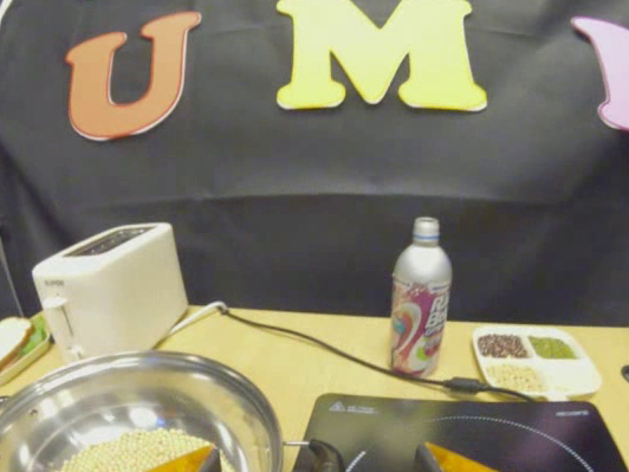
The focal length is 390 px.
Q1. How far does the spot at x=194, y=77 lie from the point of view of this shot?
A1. 64.0 cm

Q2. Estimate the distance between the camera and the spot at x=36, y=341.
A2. 44.5 cm

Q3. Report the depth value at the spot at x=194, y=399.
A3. 31.3 cm

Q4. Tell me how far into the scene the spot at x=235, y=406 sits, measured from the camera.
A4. 29.3 cm

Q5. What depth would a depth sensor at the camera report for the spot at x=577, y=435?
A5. 22.5 cm

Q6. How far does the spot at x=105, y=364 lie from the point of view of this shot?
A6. 32.0 cm

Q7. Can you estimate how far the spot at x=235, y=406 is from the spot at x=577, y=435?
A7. 30.8 cm

